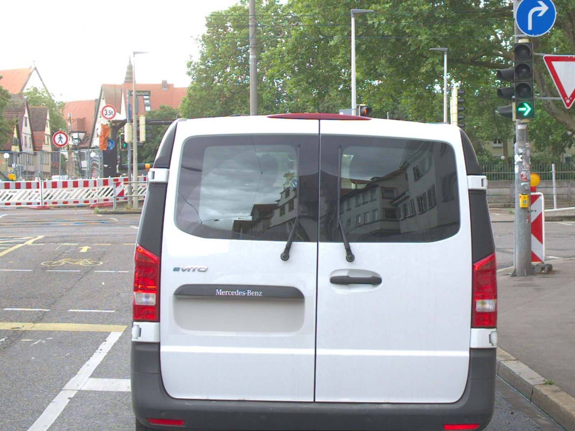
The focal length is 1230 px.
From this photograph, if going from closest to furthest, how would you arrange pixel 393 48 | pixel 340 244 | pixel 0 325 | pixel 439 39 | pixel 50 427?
pixel 340 244, pixel 50 427, pixel 0 325, pixel 439 39, pixel 393 48

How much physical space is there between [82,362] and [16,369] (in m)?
0.58

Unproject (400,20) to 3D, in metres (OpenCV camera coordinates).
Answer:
(3.88, -6.69, 42.33)

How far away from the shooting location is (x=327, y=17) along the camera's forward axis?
145 feet

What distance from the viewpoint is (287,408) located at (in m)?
5.81

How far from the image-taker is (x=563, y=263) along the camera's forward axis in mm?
20555

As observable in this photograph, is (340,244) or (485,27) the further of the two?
(485,27)

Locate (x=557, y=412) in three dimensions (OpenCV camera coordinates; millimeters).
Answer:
(1772, 1280, 8050)

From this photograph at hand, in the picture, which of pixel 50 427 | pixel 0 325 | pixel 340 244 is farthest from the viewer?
pixel 0 325

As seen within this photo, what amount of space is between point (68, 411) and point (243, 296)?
2.75 meters

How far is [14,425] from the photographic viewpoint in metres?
7.64

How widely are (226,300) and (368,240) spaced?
0.73 meters

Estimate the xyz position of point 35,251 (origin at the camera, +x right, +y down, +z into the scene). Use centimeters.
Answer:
(-447, 63, 2187)

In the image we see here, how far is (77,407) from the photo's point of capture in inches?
326

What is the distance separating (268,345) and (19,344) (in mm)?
5762

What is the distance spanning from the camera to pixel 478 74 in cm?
4870

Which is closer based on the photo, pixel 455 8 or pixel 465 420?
pixel 465 420

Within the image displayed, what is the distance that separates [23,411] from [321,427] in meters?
3.09

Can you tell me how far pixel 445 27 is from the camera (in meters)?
41.8

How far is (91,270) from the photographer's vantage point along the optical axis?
60.1 ft

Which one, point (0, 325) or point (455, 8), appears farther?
point (455, 8)

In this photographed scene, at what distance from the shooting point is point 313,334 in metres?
5.80

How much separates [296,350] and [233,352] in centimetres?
30
